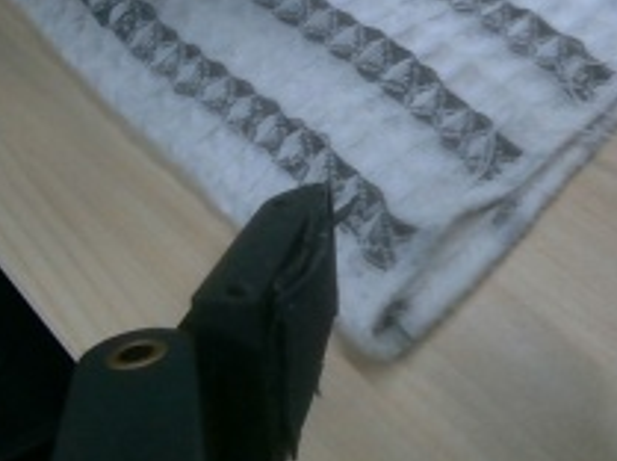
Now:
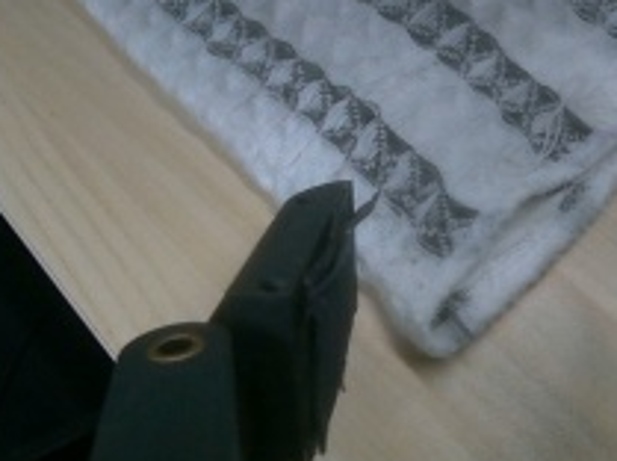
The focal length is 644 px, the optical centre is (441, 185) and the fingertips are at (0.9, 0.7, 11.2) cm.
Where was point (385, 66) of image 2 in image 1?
[335, 100]
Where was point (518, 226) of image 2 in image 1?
[454, 240]
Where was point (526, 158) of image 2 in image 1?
[462, 178]
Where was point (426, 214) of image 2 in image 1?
[370, 231]
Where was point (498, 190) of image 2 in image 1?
[436, 208]
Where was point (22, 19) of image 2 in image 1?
[1, 66]
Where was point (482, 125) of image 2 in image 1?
[423, 150]
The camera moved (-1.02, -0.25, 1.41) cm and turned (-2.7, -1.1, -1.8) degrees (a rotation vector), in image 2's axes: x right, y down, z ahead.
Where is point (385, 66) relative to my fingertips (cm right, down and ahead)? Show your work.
Match in image 1: (335, 100)
Lens distortion: small
With the camera's turn undone = (335, 100) rotated by (2.7, 1.1, 1.8) degrees = (350, 66)
Parallax in x = 350 - 385 = -35 px
Pixels from centre = 350 - 441 = -91 px
Depth = (focal length * move right - pixels from centre * move ahead) / parallax = (644 * (-1.02) - (-91) * 1.41) / (-35) = (-656.88 - (-128.31)) / (-35) = -528.57 / (-35) = 15.1 cm
Right of the camera = (x - centre x) * depth / focal length = (385 - 441) * 15.1 / 644 = -1.3 cm
Down from the camera = (y - centre y) * depth / focal length = (66 - 185) * 15.1 / 644 = -2.8 cm
Offset = (right, down, depth) - fingertips = (-1.3, -2.8, 15.1) - (0.9, 0.7, 11.2) = (-2.2, -3.5, 3.9) cm
Would the fingertips close on that exact spot? no
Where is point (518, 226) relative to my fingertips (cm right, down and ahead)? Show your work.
Match in image 1: (454, 240)
Lens distortion: small
With the camera's turn undone = (454, 240) rotated by (2.7, 1.1, 1.8) degrees = (465, 210)
Parallax in x = 465 - 518 = -53 px
Pixels from centre = 465 - 441 = 24 px
Depth = (focal length * move right - pixels from centre * move ahead) / parallax = (644 * (-1.02) - 24 * 1.41) / (-53) = (-656.88 - 33.84) / (-53) = -690.72 / (-53) = 13.0 cm
Right of the camera = (x - centre x) * depth / focal length = (518 - 441) * 13.0 / 644 = 1.6 cm
Down from the camera = (y - centre y) * depth / focal length = (226 - 185) * 13.0 / 644 = 0.8 cm
Offset = (right, down, depth) - fingertips = (1.6, 0.8, 13.0) - (0.9, 0.7, 11.2) = (0.7, 0.1, 1.8) cm
Would the fingertips close on that exact spot? no
